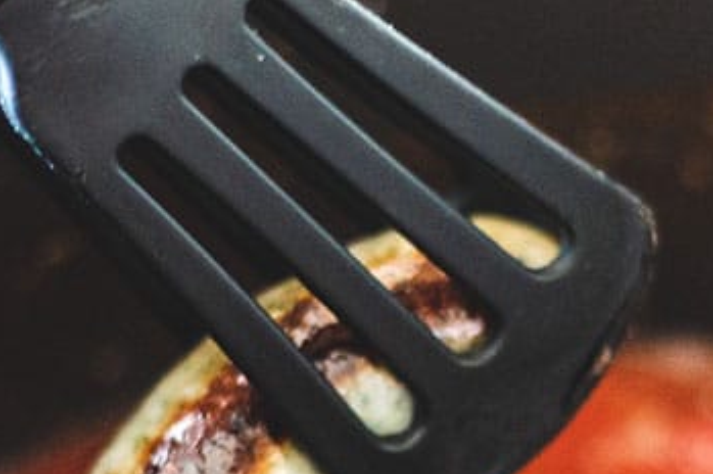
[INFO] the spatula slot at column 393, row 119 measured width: 10 millimeters
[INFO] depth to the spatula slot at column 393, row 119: 450 millimeters
